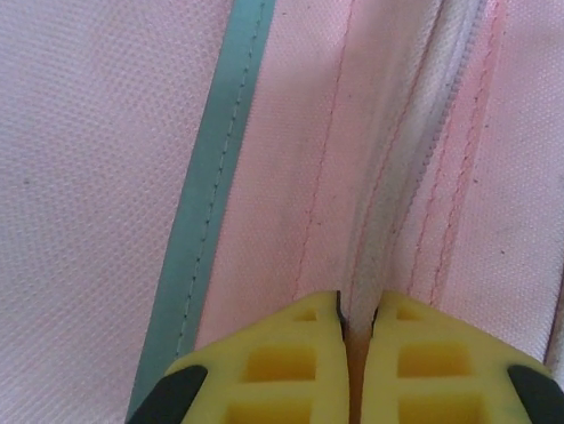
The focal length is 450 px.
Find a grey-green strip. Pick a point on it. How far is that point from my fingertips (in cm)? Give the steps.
Where the fingertips would meet: pixel (350, 317), depth ≈ 9.4 cm
Grey-green strip: pixel (198, 223), depth ≈ 10.4 cm
Ahead = object depth - fingertip depth = 10.4 - 9.4 = 1.0 cm
Right of the fingertips ≈ -3.5 cm
Down from the fingertips ≈ -1.8 cm
Straight-line distance = √(ahead² + right² + down²) = √(1.0² + (-3.5)² + (-1.8)²) = 4.1 cm
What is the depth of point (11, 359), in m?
0.105
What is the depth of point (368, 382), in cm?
6.1
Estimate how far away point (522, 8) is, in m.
0.102
